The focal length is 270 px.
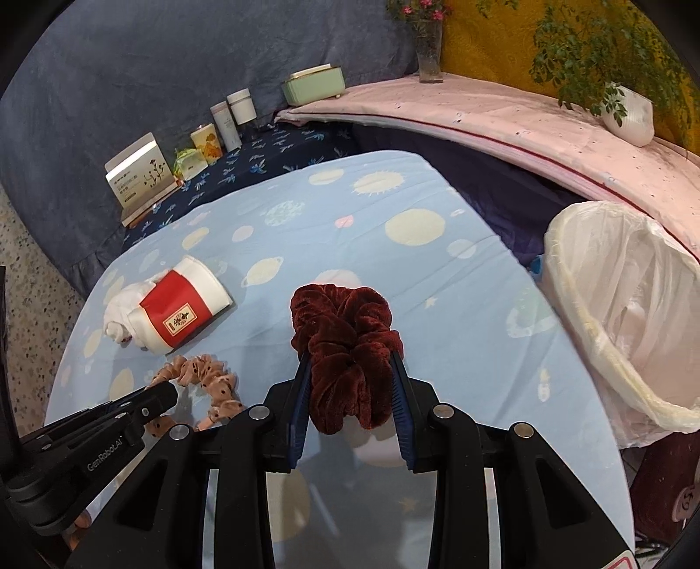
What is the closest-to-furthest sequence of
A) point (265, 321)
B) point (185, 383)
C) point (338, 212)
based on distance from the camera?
point (185, 383), point (265, 321), point (338, 212)

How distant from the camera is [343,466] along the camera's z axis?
124 mm

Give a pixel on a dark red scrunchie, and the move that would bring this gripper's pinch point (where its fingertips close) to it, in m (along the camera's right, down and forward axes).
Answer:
(346, 346), offset (-0.003, -0.014, -0.015)

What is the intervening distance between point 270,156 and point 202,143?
1.050ft

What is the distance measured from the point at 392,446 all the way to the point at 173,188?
836mm

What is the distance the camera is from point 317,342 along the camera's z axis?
0.114 meters

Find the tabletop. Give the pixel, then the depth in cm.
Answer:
[438,280], 19.1 cm

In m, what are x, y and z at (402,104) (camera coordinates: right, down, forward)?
(0.099, -0.370, 0.429)

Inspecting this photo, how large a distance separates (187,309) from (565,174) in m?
0.435

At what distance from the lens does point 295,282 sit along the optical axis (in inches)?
8.78

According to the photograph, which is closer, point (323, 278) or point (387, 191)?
point (323, 278)

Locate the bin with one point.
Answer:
(613, 315)

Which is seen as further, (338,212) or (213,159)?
(213,159)

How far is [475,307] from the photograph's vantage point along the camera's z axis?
16.9 centimetres

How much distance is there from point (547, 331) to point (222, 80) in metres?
1.055

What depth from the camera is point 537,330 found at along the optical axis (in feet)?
0.476

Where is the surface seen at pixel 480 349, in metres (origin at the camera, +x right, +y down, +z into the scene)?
(0.078, 0.033, 0.150)

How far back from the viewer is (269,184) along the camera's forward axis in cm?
37.7

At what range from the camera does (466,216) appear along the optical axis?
23.3 centimetres

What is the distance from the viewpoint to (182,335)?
188mm
